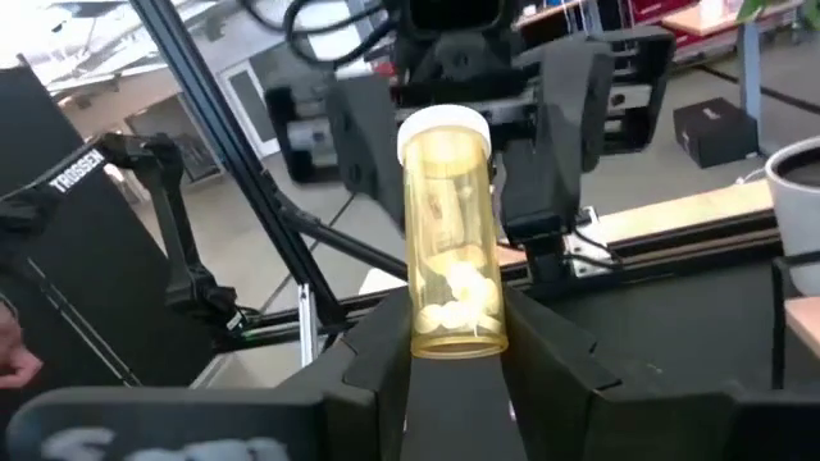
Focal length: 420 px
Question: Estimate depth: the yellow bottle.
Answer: 9.0 cm

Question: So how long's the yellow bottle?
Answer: 6.7 cm

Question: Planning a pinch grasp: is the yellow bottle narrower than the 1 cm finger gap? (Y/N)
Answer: N

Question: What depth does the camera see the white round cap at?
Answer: 11.3 cm

